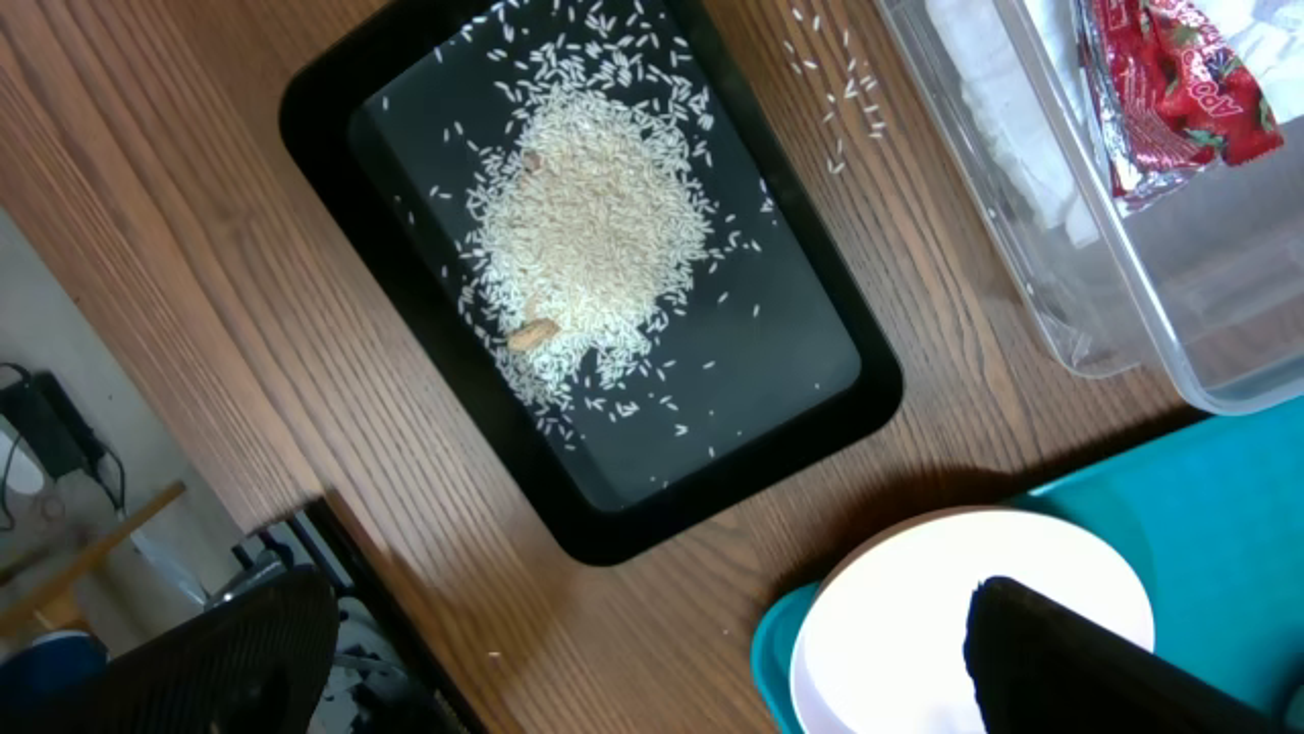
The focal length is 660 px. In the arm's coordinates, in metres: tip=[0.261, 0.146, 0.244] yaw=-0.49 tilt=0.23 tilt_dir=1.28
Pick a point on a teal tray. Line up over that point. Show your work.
Teal tray: pixel (1192, 502)
Going straight down, the gripper lands at: (675, 322)
Offset right in the image ≈ 0.274 m
Offset up in the image ≈ -0.091 m
Image right, in the arm's axes = (cos(yaw), sin(yaw)) = (cos(-0.49), sin(-0.49)) = (0.882, -0.471)
Image up, in the arm's axes = (-sin(yaw), cos(yaw)) = (0.471, 0.882)
Move = offset right × image right + offset up × image up = 0.274 × (0.882, -0.471) + (-0.091) × (0.471, 0.882) = (0.199, -0.209) m
New position = tip + move = (0.261, 0.146) + (0.199, -0.209) = (0.460, -0.063) m
Length of the move = √(0.199² + (-0.209)²) = 0.289 m
Lined up before the move (within 0.02 m)? 0.289 ≥ 0.02, so no
